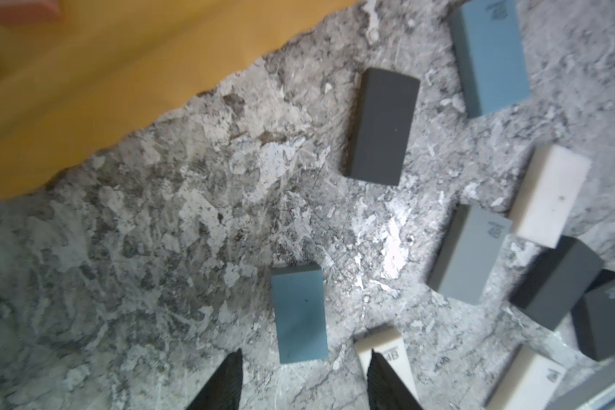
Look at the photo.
The blue eraser lies at roughly 11.8cm from the camera.
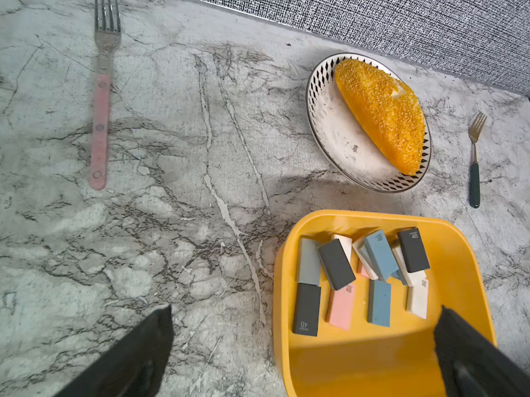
The pink-handled fork at (100, 123) lies at roughly 26.1cm from the camera.
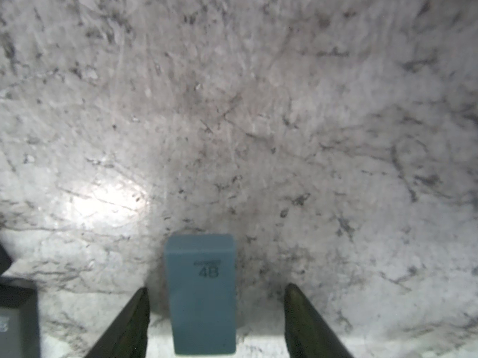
The blue eraser lies at roughly 8.5cm from the camera.
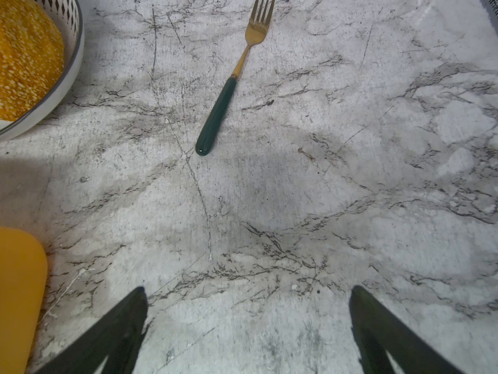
The green-handled gold fork at (232, 80) lies at roughly 22.1cm from the camera.
